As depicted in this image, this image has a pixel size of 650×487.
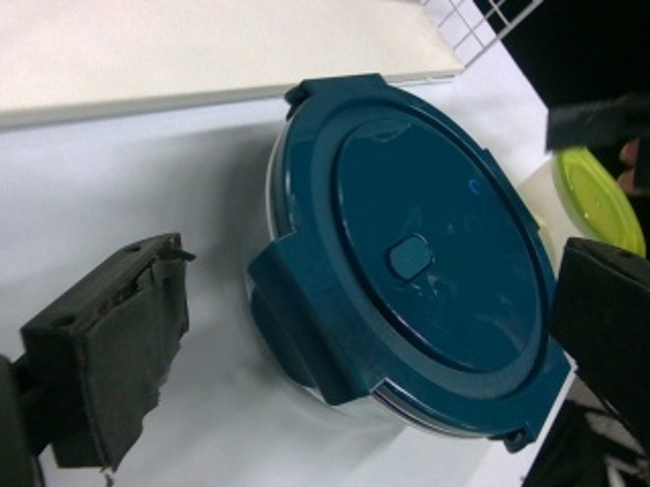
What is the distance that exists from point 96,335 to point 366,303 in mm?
85

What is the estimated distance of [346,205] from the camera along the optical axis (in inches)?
5.80

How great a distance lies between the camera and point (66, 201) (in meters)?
0.167

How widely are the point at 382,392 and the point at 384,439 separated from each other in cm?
8.6

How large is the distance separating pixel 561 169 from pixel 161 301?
0.956ft

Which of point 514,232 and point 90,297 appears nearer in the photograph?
point 90,297

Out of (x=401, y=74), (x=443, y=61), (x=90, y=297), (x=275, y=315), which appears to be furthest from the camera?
(x=443, y=61)

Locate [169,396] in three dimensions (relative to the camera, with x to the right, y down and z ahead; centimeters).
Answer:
(-5.5, 5.5, 15.7)

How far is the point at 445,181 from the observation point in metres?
0.190

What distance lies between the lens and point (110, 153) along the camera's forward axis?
0.186m

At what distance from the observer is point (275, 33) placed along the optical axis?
0.869 ft

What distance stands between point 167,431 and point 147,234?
0.076 meters

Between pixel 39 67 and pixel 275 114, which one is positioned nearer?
pixel 39 67

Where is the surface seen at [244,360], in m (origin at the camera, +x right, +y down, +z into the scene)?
(-0.032, 0.047, 0.178)

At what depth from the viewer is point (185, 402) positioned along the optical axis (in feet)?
0.521

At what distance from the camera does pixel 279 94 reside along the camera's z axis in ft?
0.832

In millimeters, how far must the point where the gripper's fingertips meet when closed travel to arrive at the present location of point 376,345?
28

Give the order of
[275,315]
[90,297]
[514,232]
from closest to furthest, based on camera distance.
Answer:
[90,297] → [275,315] → [514,232]

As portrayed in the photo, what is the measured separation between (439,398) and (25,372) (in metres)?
0.108

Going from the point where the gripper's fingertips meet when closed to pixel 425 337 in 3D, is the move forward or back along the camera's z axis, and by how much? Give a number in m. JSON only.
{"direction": "forward", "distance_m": 0.027}

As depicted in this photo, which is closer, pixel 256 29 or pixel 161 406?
pixel 161 406

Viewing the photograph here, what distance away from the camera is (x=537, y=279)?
0.645ft

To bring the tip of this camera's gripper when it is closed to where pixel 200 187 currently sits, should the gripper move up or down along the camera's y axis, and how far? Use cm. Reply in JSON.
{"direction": "up", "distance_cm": 3.3}

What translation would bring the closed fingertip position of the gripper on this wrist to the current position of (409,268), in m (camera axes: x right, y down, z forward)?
(0.018, 0.001, 0.036)

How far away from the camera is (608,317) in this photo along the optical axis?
0.082 meters

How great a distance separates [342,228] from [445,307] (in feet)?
0.153

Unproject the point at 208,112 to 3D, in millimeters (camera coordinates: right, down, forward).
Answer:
(-60, -67, 225)
